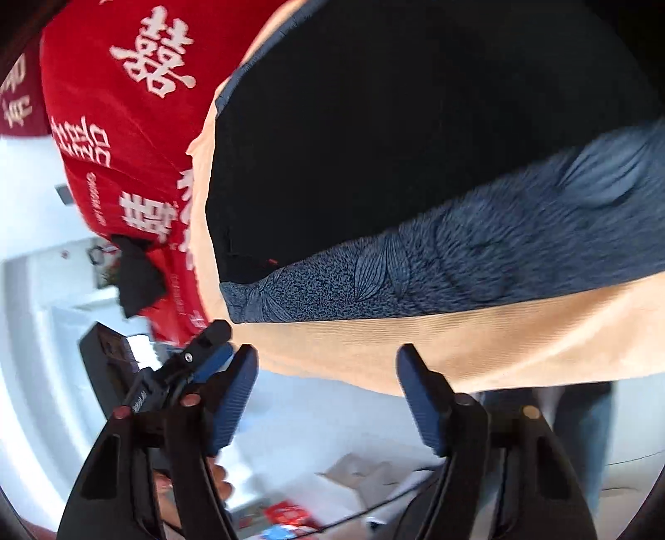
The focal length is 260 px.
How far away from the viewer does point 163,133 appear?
41.5cm

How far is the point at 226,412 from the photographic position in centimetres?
7.5

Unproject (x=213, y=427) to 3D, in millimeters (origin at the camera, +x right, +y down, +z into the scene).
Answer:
(-37, 46, 65)

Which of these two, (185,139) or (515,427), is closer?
(515,427)

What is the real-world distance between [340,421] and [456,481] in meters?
1.077

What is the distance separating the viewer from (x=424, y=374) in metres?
0.090

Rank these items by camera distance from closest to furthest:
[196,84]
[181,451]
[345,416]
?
[181,451], [196,84], [345,416]

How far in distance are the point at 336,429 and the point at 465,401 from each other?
3.660 feet

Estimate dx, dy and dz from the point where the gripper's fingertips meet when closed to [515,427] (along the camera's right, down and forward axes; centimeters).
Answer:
(6.1, 1.3, -7.1)

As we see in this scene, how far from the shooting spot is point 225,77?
0.312 metres

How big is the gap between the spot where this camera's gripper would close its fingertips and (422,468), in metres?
0.896

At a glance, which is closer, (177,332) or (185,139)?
(185,139)

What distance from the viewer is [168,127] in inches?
15.74

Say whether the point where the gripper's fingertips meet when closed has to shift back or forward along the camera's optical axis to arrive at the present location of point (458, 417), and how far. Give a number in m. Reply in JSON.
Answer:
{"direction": "back", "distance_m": 0.063}

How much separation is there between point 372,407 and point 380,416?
0.149 ft

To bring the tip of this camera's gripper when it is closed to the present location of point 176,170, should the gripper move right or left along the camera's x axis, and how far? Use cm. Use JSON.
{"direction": "left", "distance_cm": 42.4}

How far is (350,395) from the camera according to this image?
90.0 centimetres

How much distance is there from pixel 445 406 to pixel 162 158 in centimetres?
73.7

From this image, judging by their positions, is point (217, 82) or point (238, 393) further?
point (217, 82)

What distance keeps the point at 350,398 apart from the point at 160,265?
1.040m

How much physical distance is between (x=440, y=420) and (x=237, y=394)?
72mm

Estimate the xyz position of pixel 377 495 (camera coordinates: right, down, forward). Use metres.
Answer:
(0.183, 0.844, 0.732)

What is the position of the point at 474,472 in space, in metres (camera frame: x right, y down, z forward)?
(0.037, 0.049, 0.044)

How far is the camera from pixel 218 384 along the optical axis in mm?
82

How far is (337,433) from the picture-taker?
100.1cm

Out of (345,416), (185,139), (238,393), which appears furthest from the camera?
(345,416)

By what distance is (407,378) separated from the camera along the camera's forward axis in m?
0.099
